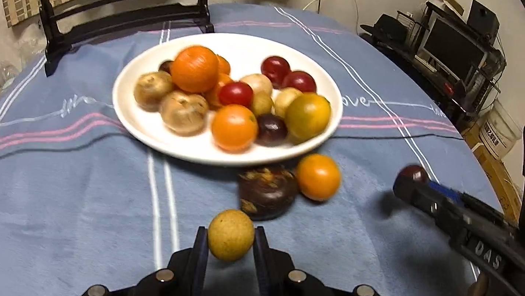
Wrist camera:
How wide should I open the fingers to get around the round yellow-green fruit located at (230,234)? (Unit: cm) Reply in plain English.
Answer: That'd be about 2.3 cm.
